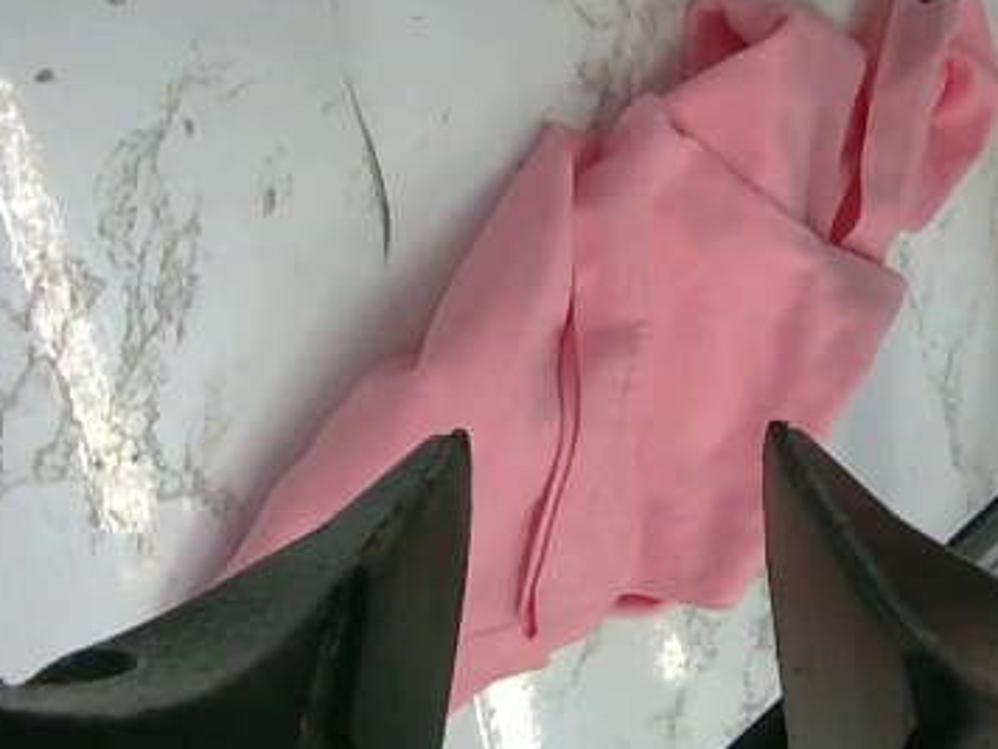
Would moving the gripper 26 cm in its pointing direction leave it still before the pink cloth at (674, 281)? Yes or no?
No.

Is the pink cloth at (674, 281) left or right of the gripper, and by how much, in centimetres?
2 cm to the right.

